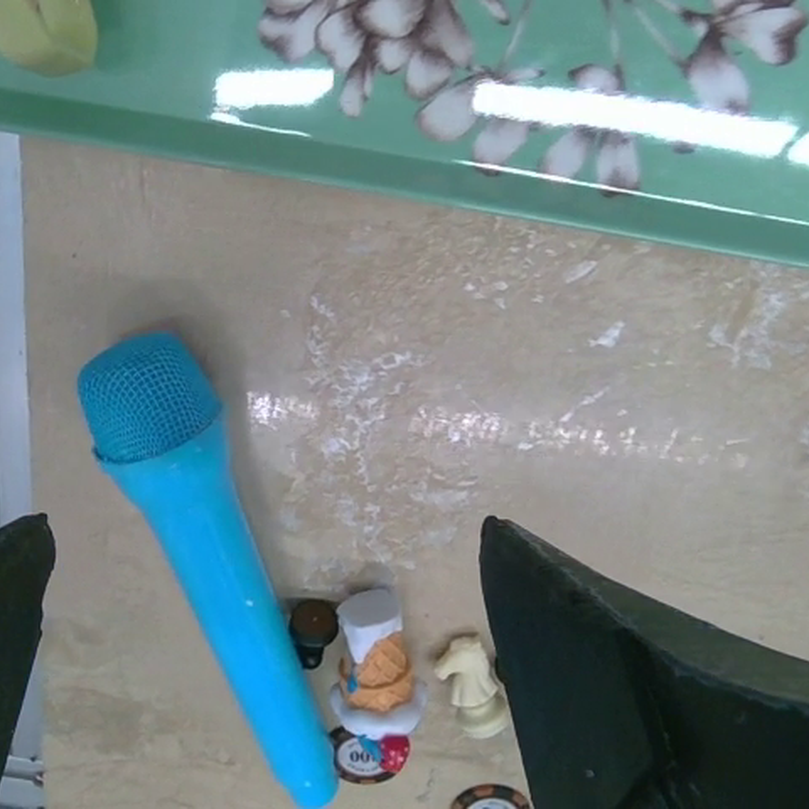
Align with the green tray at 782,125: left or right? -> Right
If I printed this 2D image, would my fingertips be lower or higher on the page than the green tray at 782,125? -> Lower
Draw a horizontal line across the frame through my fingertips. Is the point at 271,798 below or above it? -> Below
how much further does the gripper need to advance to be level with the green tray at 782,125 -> Around 0.137 m
